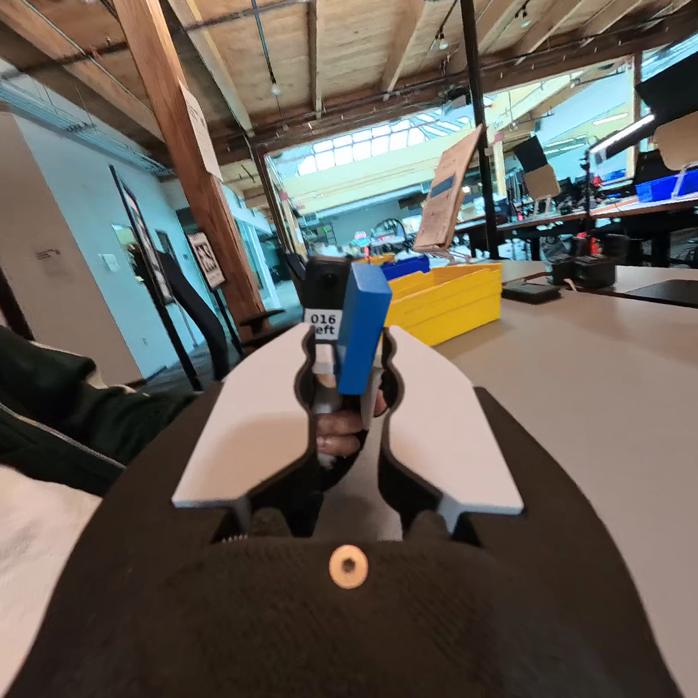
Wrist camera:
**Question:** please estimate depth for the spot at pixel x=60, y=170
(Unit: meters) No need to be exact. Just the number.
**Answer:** 3.4

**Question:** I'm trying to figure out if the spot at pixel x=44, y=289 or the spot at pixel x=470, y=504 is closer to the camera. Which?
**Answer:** spot at pixel x=470, y=504

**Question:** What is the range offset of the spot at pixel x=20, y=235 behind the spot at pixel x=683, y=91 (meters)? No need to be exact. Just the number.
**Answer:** 1.9

